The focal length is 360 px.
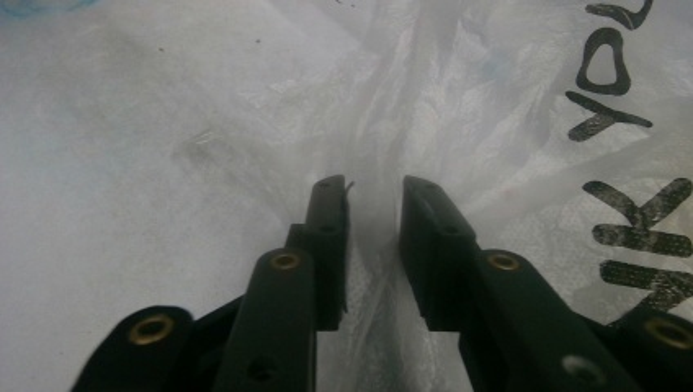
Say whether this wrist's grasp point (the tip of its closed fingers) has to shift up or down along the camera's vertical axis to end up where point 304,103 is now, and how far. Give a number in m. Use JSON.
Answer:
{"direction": "up", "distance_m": 0.038}

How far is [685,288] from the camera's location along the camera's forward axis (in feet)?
0.282

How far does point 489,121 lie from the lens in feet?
0.373

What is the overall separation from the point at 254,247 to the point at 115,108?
89 millimetres

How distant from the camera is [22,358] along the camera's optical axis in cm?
9.3

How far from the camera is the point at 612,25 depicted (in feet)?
0.477

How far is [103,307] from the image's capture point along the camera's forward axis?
99mm

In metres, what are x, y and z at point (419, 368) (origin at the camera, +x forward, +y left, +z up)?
(0.079, -0.016, -0.038)

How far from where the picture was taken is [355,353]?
80 mm

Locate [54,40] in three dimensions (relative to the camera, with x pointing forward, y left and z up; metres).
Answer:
(0.154, 0.127, 0.068)

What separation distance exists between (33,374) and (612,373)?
0.413 feet

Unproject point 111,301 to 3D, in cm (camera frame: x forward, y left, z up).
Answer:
(10.0, 6.6, -3.0)

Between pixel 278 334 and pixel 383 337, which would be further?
pixel 383 337

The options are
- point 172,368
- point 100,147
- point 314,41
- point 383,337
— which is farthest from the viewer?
point 314,41

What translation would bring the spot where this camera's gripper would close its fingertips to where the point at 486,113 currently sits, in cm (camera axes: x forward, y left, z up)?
(0.4, -3.7, 3.4)

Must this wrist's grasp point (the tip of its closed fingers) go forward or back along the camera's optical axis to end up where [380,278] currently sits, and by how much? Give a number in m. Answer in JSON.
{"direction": "back", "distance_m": 0.024}

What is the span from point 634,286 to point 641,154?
0.041m

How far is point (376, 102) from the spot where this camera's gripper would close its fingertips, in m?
0.039

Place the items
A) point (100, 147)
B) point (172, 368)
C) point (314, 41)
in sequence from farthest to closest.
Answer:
point (314, 41) → point (100, 147) → point (172, 368)

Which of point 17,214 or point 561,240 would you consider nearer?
point 561,240

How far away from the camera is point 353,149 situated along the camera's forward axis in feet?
0.351

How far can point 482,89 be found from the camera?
12.4 cm

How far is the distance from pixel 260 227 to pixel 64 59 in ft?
0.419

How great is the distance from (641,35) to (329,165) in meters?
0.138

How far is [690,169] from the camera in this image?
3.94 inches

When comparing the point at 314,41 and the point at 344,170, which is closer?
the point at 344,170

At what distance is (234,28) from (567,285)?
0.518ft
